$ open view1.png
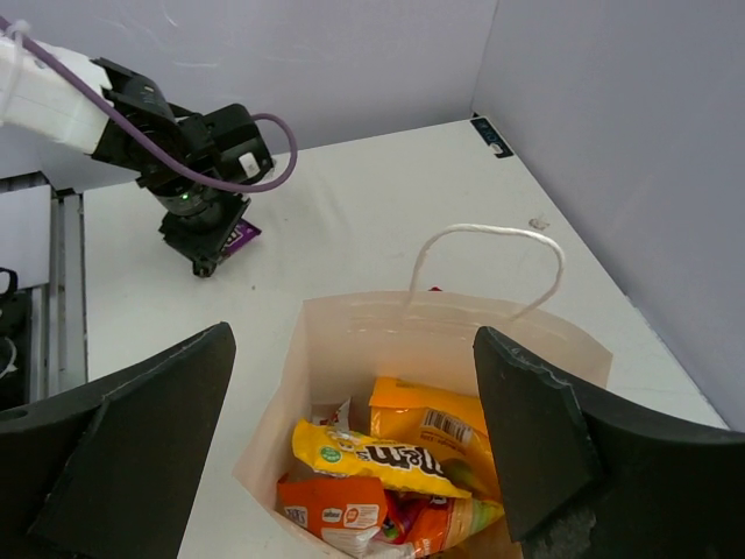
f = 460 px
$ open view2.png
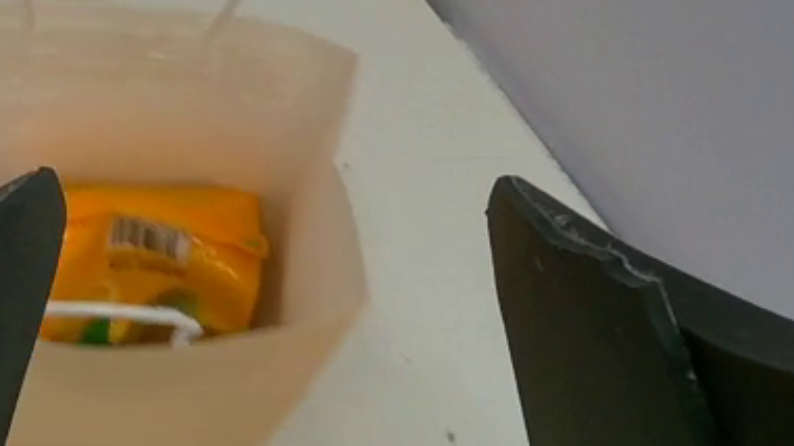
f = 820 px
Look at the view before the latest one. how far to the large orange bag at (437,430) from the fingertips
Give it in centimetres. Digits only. 26.0
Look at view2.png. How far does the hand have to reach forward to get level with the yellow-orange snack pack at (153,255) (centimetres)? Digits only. 12.0
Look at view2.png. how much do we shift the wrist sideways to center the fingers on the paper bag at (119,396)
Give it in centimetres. 7.7 left
